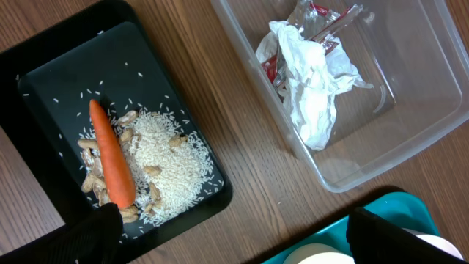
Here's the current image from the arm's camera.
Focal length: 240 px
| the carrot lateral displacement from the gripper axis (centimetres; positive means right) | -14.0 |
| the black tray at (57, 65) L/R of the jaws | left |
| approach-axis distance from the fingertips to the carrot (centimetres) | 15.9 |
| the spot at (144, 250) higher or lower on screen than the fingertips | lower |
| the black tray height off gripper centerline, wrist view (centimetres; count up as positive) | +1.9 |
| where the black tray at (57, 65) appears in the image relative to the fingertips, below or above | above |
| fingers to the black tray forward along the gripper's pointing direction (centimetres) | 22.6 |
